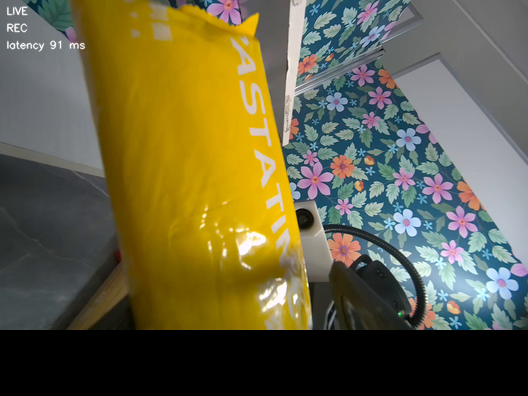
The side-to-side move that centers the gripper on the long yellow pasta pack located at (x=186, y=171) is 2 centimeters to the left.
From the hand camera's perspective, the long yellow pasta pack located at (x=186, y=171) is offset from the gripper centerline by 6 centimeters up.
